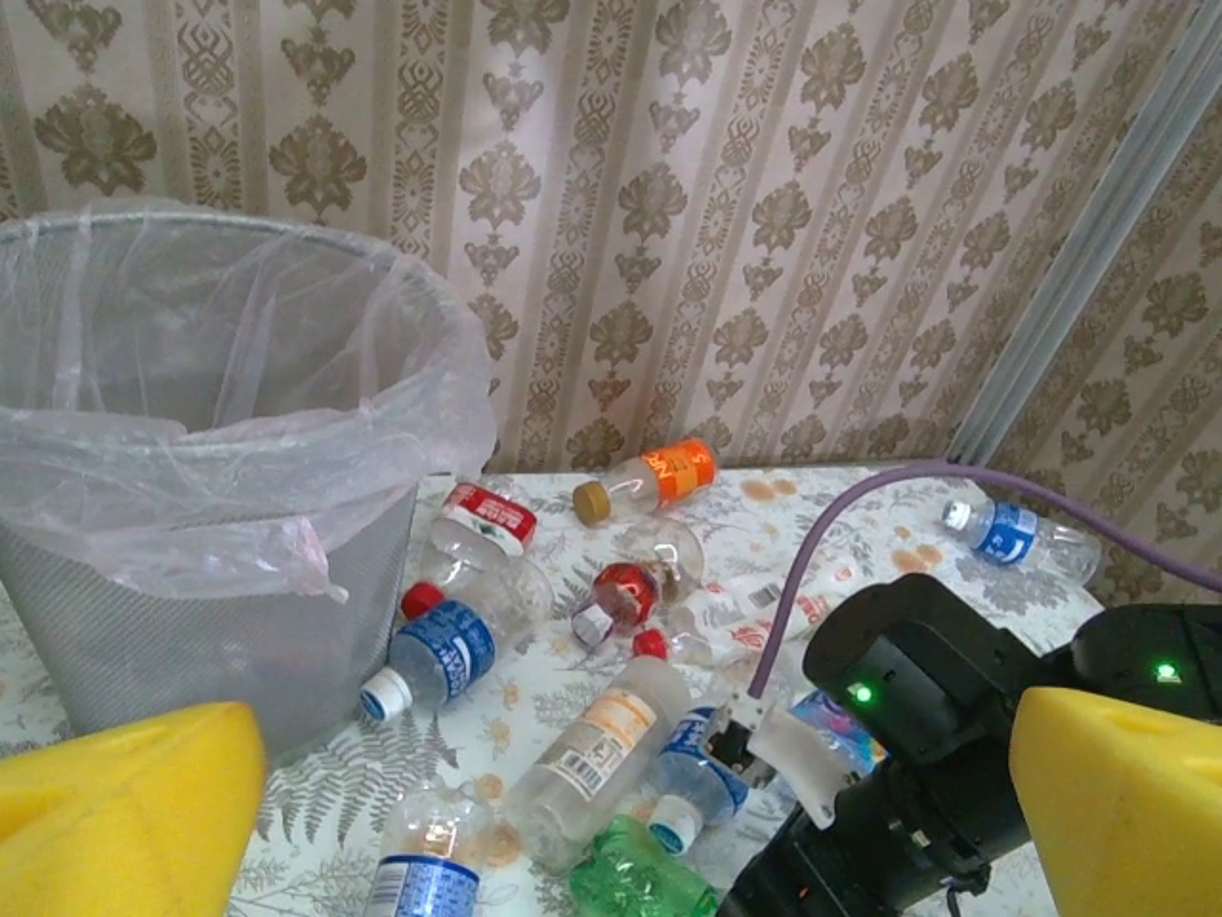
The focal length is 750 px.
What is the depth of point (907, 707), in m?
0.309
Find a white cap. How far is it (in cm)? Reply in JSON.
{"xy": [384, 696], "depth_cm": 49.3}
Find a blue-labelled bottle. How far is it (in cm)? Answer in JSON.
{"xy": [443, 650], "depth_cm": 51.2}
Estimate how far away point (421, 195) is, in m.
0.603
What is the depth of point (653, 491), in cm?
75.0
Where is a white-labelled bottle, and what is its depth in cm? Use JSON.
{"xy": [569, 791], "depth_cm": 45.4}
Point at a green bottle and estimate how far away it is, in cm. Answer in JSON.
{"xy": [631, 877], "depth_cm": 42.4}
